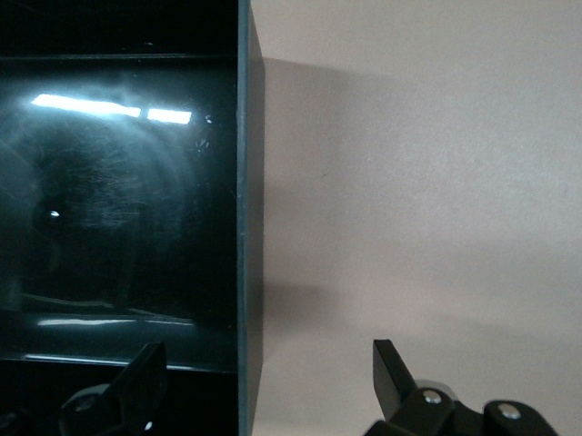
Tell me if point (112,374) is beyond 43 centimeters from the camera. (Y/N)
N
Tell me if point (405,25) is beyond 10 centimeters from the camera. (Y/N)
Y
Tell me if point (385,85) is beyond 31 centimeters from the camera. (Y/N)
N
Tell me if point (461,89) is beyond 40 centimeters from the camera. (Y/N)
N
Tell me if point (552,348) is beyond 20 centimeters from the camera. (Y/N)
Y
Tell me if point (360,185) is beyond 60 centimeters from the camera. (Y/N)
N
